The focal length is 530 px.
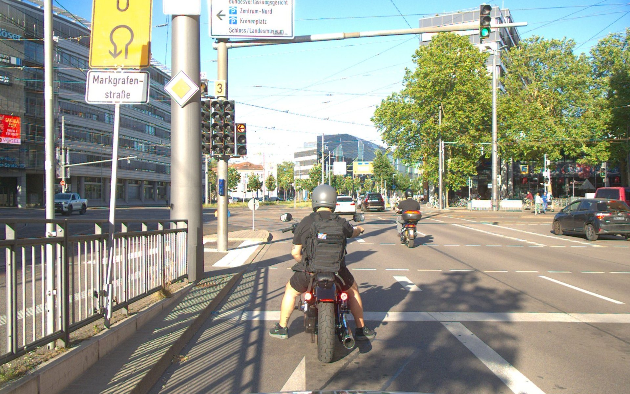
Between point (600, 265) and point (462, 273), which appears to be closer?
point (462, 273)

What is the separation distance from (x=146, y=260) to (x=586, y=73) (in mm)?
68249

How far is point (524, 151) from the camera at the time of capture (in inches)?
2424

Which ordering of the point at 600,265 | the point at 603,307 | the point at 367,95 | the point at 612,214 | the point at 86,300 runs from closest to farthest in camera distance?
the point at 86,300 → the point at 603,307 → the point at 600,265 → the point at 612,214 → the point at 367,95

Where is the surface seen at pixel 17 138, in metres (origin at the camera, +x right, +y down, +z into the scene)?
(-37.45, -6.58, 65.53)

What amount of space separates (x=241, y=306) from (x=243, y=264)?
414cm

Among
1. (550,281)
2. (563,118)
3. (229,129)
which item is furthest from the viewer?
(563,118)

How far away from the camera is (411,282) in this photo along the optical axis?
9.36 metres

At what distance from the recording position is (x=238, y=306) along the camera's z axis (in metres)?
7.39

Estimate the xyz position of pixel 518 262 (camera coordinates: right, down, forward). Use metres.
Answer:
(4.75, 1.55, 12.65)

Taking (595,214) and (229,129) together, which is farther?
(595,214)

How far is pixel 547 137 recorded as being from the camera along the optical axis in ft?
194

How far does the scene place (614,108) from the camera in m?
47.9

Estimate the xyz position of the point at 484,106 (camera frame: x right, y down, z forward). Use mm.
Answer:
(18720, -9398, 60235)

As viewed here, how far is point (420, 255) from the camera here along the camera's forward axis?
44.9ft

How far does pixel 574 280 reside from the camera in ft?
32.3

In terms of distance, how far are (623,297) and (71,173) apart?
251ft

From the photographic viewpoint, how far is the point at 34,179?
237ft

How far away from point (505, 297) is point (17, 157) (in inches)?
2839

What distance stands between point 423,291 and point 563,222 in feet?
50.9

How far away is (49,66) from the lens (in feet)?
13.1

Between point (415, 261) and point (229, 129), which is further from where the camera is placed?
point (229, 129)

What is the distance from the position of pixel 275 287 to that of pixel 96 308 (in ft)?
13.8
